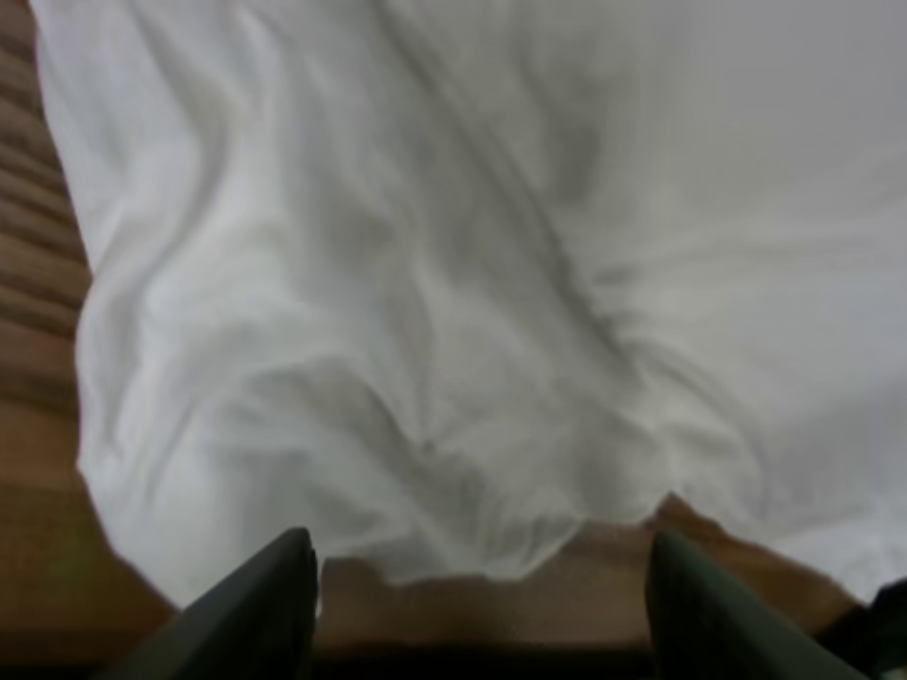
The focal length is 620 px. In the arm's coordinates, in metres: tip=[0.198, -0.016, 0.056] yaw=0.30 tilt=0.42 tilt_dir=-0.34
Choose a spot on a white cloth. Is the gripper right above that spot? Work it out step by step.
White cloth: pixel (554, 261)
Spot straight below the gripper: (384, 302)
Offset right in the image ≈ 0.044 m
Offset up in the image ≈ 0.003 m
Image right, in the arm's axes = (cos(yaw), sin(yaw)) = (cos(0.30), sin(0.30)) = (0.955, 0.296)
Image up, in the arm's axes = (-sin(yaw), cos(yaw)) = (-0.296, 0.955)
Move = offset right × image right + offset up × image up = 0.044 × (0.955, 0.296) + 0.003 × (-0.296, 0.955) = (0.041, 0.016) m
Goal = tip + move = (0.198, -0.016) + (0.041, 0.016) = (0.239, 0.000) m
Distance to move = √(0.041² + 0.016²) = 0.044 m
Lined up (within 0.02 m)? 0.044 ≥ 0.02, so no
